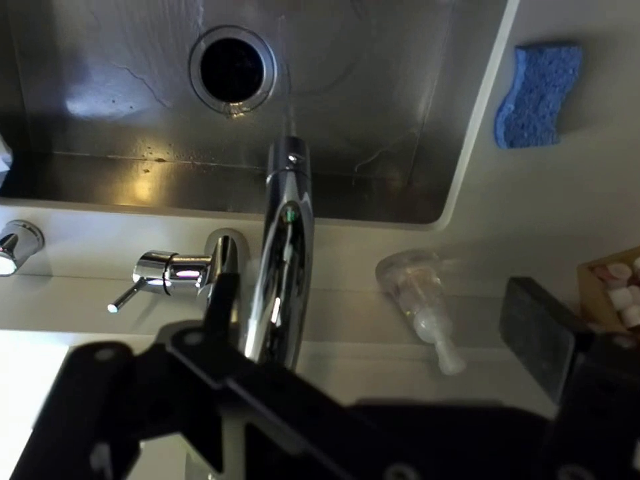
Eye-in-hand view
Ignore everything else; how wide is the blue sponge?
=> 6.3 cm
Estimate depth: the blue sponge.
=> 52.4 cm
